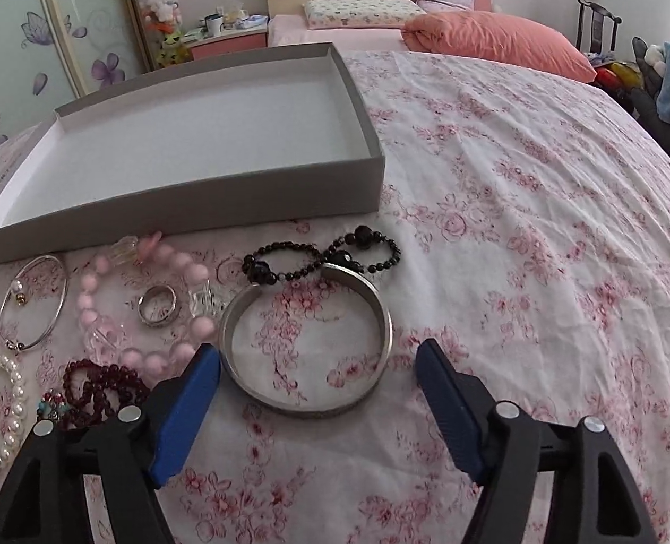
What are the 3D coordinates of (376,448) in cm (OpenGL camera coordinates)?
(1.5, -6.2, -10.3)

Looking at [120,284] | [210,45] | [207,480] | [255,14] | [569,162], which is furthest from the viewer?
[255,14]

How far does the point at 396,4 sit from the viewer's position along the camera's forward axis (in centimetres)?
135.4

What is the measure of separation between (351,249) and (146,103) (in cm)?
27.6

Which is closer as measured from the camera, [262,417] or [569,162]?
[262,417]

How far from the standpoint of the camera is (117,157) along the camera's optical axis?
0.690 ft

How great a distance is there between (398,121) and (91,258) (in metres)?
0.23

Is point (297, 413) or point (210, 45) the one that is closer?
point (297, 413)

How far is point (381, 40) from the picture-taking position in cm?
120.1

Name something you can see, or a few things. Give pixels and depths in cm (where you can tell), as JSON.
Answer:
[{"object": "dark red bead bracelet", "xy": [105, 388]}, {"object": "floral-clothed worktop", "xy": [531, 261], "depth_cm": 14.7}, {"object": "silver ring", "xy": [157, 305]}, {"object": "shallow grey box", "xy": [192, 139], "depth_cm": 21.4}]

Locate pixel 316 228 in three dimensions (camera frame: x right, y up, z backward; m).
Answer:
(-0.009, 0.022, -0.161)

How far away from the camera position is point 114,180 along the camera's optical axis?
0.633ft

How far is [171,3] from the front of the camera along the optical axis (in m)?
1.25

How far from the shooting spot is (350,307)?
137 millimetres

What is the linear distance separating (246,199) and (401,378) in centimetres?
10.3

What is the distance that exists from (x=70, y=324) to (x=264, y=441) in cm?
11.9

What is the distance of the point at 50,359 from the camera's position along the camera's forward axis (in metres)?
0.12

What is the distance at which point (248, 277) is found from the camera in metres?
0.14
